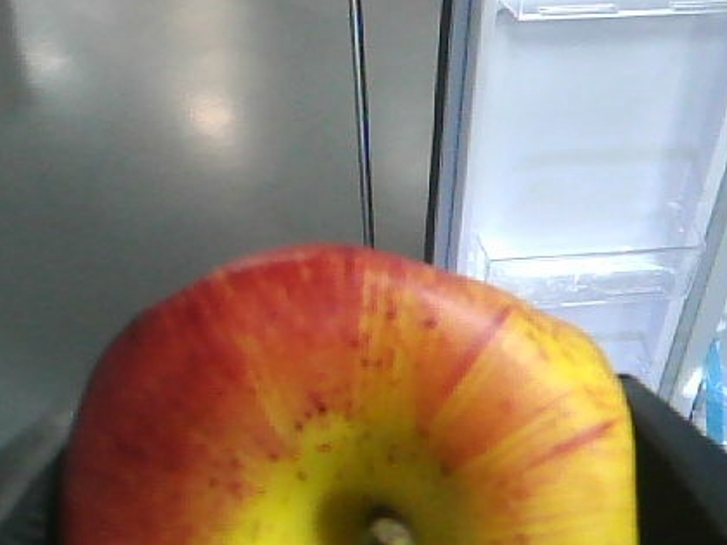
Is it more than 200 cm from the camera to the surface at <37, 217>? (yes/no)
Yes
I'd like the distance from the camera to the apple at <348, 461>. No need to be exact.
Depth: 9 cm.
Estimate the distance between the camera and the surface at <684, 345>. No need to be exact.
Roughly 122 cm.
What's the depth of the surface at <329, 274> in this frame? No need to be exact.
The camera is 9 cm from the surface at <329, 274>.
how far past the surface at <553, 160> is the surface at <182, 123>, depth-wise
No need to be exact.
182 cm, approximately.
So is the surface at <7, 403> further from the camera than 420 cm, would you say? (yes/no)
No
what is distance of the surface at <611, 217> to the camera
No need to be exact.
I'd estimate 107 cm.
